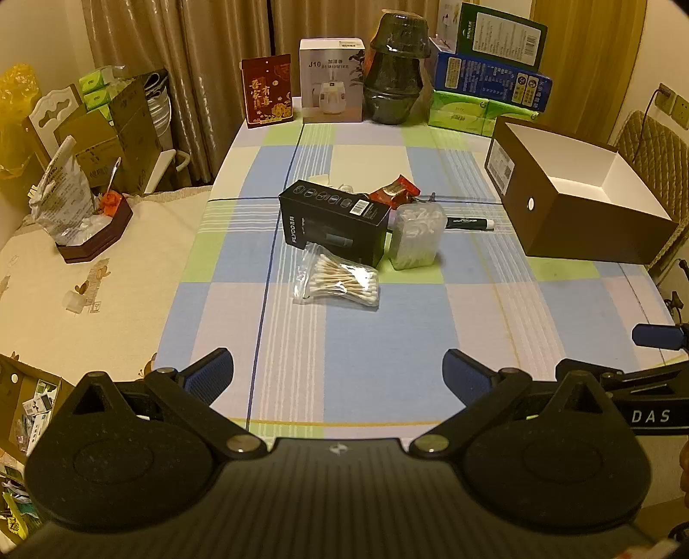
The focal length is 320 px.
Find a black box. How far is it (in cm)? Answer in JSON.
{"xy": [334, 226], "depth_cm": 36.0}
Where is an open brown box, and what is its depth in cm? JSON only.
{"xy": [573, 198], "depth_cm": 32.4}
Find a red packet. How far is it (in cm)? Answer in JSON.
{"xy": [394, 191], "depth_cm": 46.5}
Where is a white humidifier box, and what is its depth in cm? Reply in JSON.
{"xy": [332, 87], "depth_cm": 58.5}
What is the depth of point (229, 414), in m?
0.274
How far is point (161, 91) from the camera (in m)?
1.124
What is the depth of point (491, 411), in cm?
7.0
